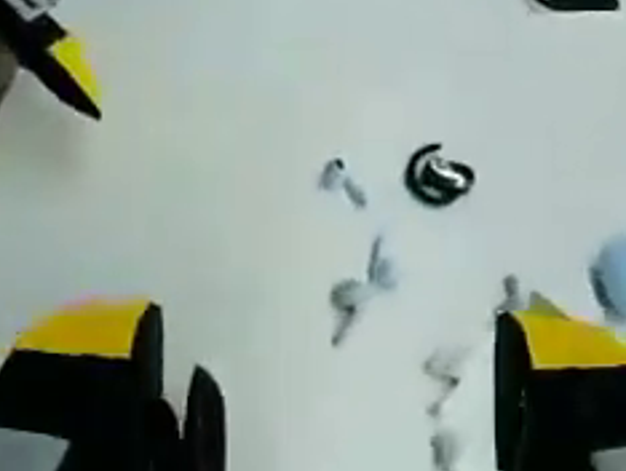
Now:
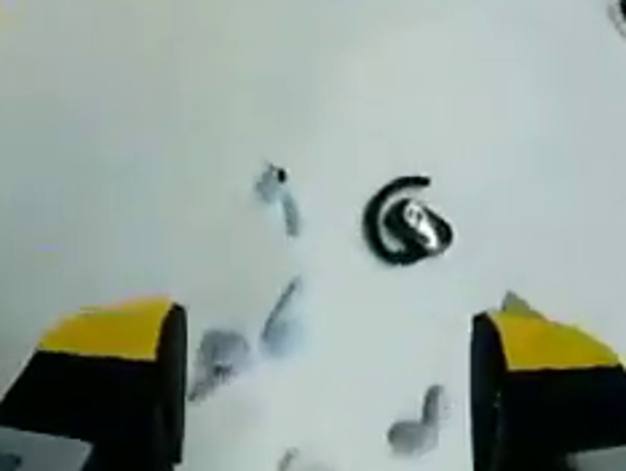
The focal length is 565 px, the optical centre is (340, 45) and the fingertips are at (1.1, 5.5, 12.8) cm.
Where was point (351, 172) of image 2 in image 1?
[386, 151]
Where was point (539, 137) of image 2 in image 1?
[508, 99]
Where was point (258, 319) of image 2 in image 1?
[361, 268]
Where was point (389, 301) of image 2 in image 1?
[447, 232]
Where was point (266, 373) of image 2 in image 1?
[382, 303]
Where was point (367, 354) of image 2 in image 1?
[449, 273]
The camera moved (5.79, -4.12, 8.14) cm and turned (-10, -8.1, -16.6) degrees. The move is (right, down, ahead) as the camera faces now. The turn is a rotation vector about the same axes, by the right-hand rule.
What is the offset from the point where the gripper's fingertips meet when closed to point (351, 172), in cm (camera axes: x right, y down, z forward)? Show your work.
Match in image 1: (386, 151)
Lens distortion: small
Without the rotation = (386, 151) rotated by (10, 8.1, 16.6) degrees = (447, 74)
Parallax in y = 74 - 172 = -98 px
Pixels from centre = 74 - 45 = 29 px
Depth = (focal length * move down - pixels from centre * move ahead) / parallax = (565 * (-4.12) - 29 * 8.14) / (-98) = (-2327.8 - 236.06) / (-98) = -2563.86 / (-98) = 26.2 cm
Right of the camera = (x - centre x) * depth / focal length = (351 - 340) * 26.2 / 565 = 0.5 cm
Down from the camera = (y - centre y) * depth / focal length = (172 - 45) * 26.2 / 565 = 5.9 cm
From the fingertips = (right, down, depth) - fingertips = (0.5, 5.9, 26.2) - (1.1, 5.5, 12.8) = (-0.6, 0.4, 13.4) cm
Between the fingers? no
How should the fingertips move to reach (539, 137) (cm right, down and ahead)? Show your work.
Match in image 1: (508, 99)
Lens distortion: small
Without the rotation = (508, 99) rotated by (10, 8.1, 16.6) degrees = (587, 61)
Parallax in y = 61 - 137 = -76 px
Pixels from centre = 61 - 45 = 16 px
Depth = (focal length * move down - pixels from centre * move ahead) / parallax = (565 * (-4.12) - 16 * 8.14) / (-76) = (-2327.8 - 130.24) / (-76) = -2458.04 / (-76) = 32.3 cm
Right of the camera: about 12.0 cm
Down from the camera: about 5.6 cm
From the fingertips = (right, down, depth) - fingertips = (12.0, 5.6, 32.3) - (1.1, 5.5, 12.8) = (10.9, 0.1, 19.5) cm
Between the fingers? no
